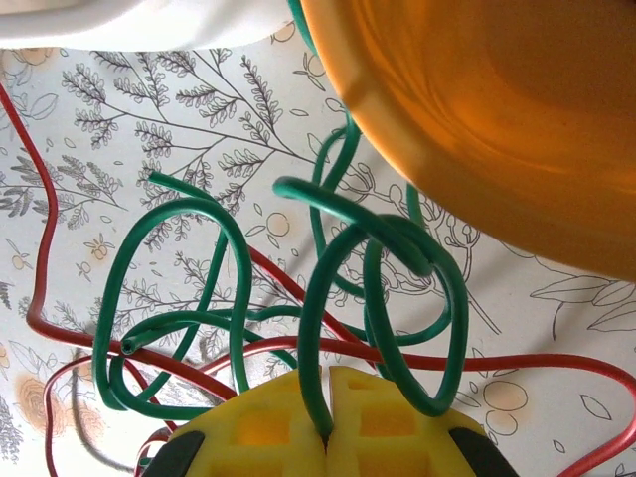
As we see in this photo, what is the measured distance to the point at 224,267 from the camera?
15.2cm

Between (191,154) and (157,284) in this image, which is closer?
(191,154)

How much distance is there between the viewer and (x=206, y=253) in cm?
15.5

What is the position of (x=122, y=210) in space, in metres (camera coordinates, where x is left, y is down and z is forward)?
(0.086, -0.012, 0.167)

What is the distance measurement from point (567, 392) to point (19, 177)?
245mm

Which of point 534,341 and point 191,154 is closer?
point 534,341

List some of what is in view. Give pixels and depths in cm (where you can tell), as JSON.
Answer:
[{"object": "orange tray", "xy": [497, 119], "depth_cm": 10.1}, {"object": "green cable", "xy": [393, 234]}]

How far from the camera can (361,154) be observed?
0.403ft

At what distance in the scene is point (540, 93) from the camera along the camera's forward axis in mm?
96

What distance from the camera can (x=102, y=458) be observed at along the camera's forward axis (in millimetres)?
214

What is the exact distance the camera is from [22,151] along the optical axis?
0.599 ft

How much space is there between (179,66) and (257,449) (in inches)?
5.20

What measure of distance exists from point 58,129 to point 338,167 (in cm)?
13.4

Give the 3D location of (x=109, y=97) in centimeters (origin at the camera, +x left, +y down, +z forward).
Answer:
(8.6, -5.7, 15.6)

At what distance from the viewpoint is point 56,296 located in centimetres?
19.8

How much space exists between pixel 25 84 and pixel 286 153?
0.134 metres

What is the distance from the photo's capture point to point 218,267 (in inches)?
5.95
